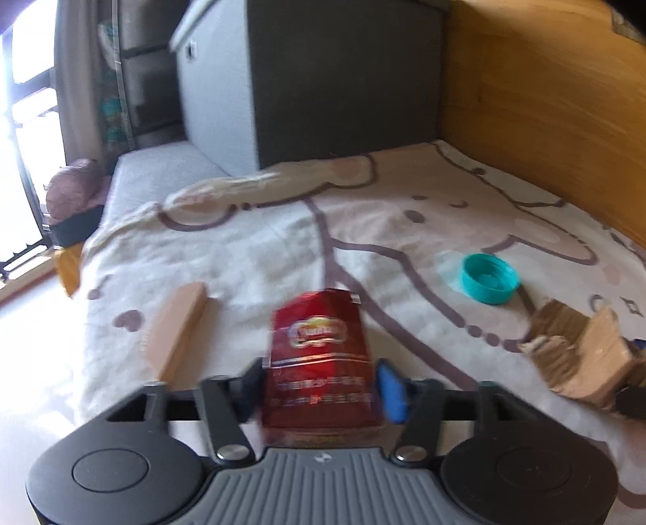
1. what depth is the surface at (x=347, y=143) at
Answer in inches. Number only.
15.9
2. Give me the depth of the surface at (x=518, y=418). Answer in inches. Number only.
2.9
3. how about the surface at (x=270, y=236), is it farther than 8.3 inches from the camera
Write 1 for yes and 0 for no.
1
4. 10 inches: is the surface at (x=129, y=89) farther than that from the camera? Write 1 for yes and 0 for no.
1
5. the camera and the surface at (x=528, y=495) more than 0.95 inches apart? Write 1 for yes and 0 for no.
1
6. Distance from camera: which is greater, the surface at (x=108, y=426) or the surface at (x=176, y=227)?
surface at (x=176, y=227)
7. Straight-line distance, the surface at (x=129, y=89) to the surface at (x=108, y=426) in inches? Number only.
44.2
